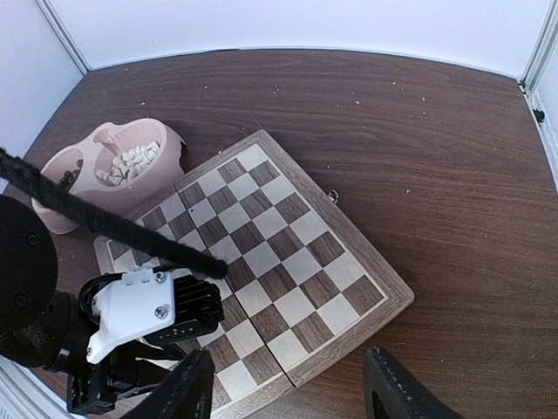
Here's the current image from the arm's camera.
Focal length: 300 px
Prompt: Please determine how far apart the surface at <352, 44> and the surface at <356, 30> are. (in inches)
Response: ~1.3 in

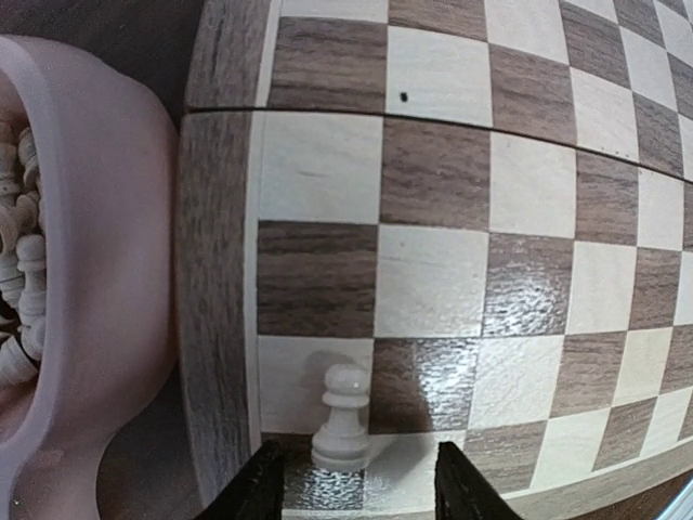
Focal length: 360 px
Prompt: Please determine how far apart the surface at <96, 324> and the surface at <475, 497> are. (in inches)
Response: ~3.7 in

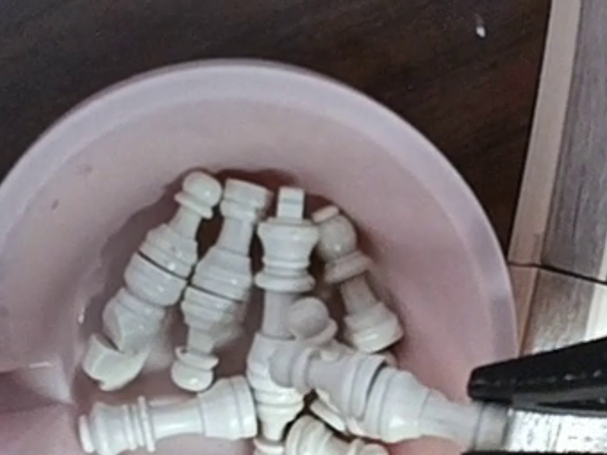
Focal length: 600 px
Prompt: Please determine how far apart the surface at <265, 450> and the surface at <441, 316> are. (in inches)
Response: ~2.5 in

